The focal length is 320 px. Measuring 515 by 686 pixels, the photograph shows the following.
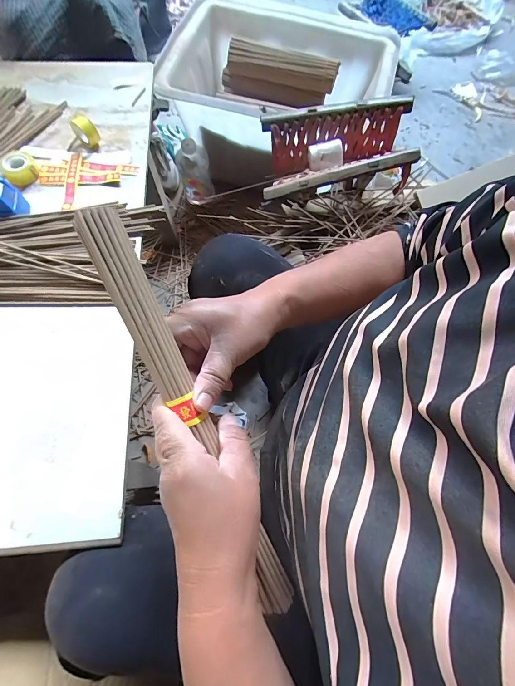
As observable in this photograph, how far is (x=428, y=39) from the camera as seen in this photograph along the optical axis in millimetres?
1239

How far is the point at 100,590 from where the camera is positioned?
0.306 metres

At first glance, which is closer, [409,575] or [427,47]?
[409,575]

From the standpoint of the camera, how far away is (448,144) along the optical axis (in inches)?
45.37

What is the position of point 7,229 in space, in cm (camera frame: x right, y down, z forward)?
(-34.1, -15.4, 43.3)

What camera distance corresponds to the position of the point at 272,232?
2.346 ft

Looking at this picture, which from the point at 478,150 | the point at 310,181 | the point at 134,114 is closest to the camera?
the point at 134,114

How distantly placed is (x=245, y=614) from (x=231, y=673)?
25 mm

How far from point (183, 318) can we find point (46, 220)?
0.352 metres

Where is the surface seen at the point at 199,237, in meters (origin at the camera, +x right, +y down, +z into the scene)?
(-0.181, -0.330, 0.993)

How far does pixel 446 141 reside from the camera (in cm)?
114.7

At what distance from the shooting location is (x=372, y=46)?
2.933 feet

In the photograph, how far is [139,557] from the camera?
1.094 feet

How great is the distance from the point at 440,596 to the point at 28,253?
1.702 feet

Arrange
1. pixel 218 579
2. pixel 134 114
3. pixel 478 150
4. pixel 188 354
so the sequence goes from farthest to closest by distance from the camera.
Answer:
1. pixel 478 150
2. pixel 134 114
3. pixel 188 354
4. pixel 218 579

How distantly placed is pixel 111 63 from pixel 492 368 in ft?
2.613

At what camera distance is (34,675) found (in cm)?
35.9

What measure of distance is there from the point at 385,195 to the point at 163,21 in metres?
1.086

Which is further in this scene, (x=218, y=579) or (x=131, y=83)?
(x=131, y=83)

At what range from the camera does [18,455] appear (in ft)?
1.177

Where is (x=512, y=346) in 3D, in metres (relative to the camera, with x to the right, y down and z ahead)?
(0.122, 0.002, 0.155)

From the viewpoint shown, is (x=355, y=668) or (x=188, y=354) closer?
(x=355, y=668)

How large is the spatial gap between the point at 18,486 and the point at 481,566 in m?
0.417
